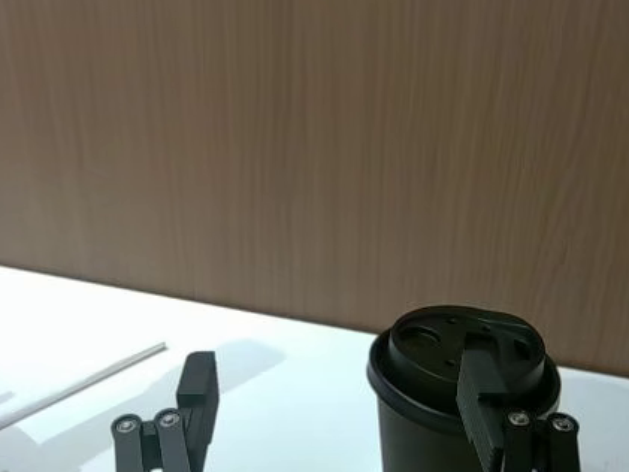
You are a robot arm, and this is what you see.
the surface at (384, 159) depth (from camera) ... 435 millimetres.
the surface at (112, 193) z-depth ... 520 millimetres.
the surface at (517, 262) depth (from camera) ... 435 millimetres.
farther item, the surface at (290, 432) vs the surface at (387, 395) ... The surface at (290, 432).
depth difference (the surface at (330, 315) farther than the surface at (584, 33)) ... 134 millimetres.
